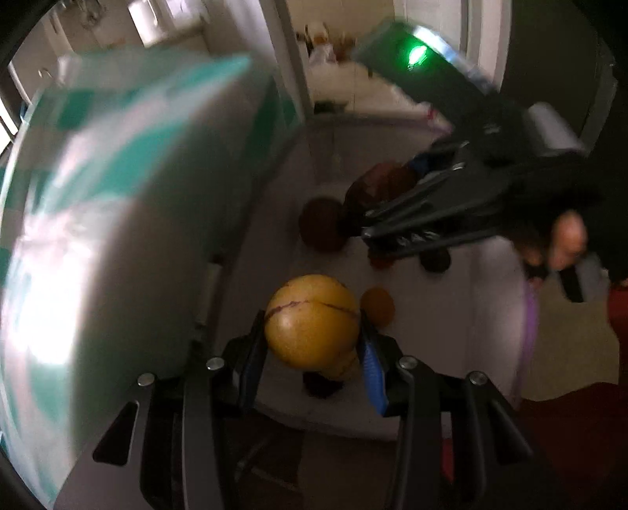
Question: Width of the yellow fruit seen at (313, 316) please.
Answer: 3.9 cm

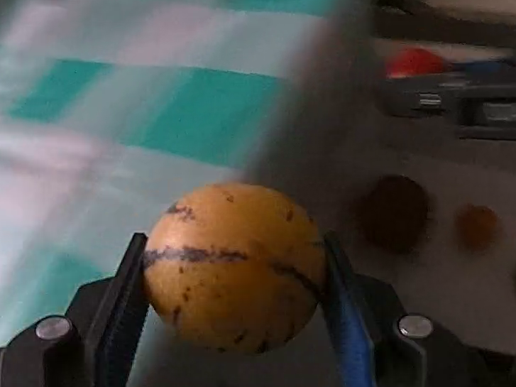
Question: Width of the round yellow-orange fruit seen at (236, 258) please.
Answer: 4.3 cm

